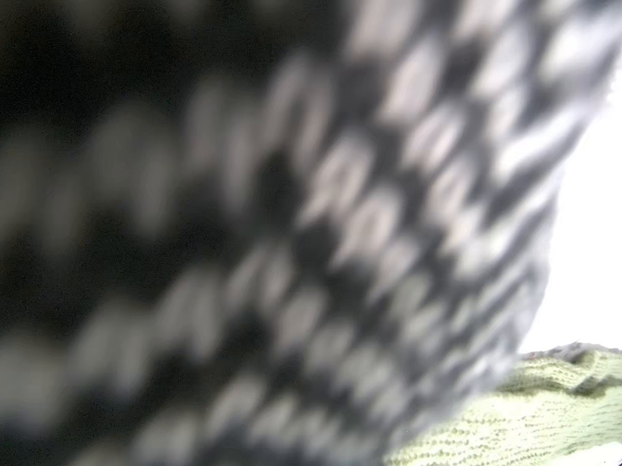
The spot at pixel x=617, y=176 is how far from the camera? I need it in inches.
4.2
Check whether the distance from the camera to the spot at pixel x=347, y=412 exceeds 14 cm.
No
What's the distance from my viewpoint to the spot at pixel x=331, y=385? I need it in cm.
6.9
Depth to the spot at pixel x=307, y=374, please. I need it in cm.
6.5
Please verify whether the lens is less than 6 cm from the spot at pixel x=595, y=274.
No
